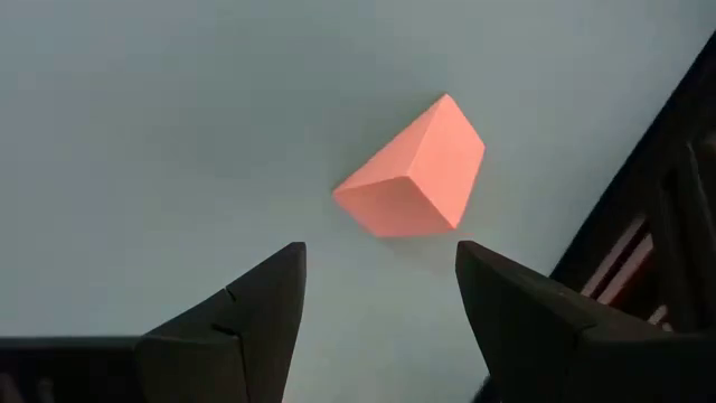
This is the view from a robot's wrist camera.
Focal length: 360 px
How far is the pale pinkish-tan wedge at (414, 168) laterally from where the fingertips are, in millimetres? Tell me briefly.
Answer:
Maybe 9 millimeters right.
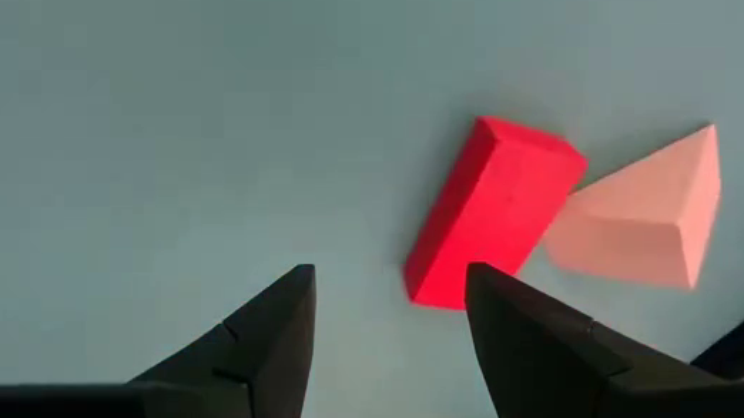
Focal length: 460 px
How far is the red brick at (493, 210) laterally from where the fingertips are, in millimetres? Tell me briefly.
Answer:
Maybe 29 millimeters right.
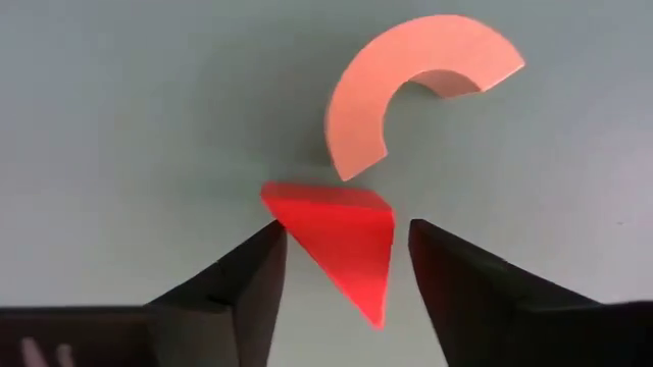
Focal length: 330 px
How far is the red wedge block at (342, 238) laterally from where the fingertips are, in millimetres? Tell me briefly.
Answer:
Maybe 5 millimeters left.
